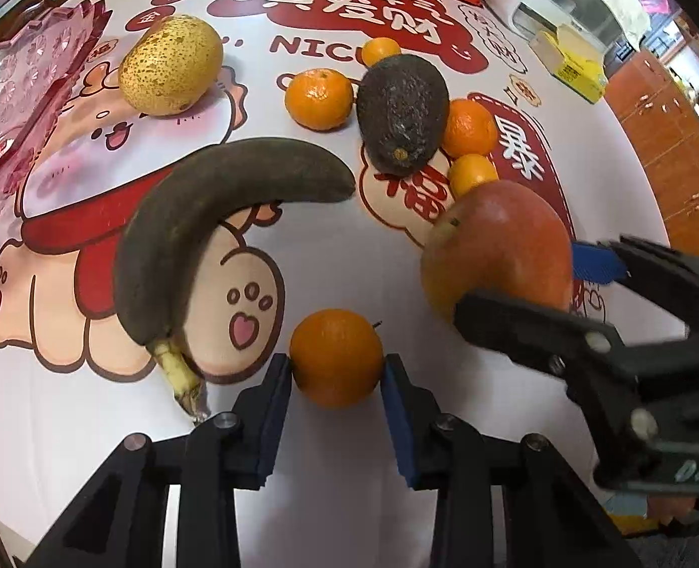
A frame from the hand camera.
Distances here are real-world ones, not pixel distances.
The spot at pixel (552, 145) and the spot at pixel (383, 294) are 272 mm apart.
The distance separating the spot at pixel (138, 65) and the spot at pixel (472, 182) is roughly 203 mm.
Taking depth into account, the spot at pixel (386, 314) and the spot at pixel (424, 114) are 107 mm apart.
